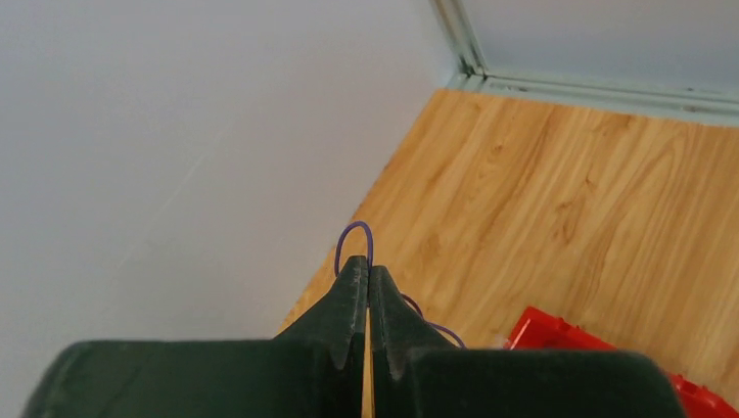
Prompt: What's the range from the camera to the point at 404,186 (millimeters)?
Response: I'd estimate 622 mm.

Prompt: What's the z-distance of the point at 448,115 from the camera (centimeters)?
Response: Depth: 65.3 cm.

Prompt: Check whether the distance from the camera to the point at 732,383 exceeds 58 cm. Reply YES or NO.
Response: NO

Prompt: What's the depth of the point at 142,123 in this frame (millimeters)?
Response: It's 407 mm away.

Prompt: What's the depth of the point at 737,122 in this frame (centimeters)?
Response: That's 46.2 cm.

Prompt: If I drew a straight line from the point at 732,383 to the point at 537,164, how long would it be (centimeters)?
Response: Around 28.7 cm.

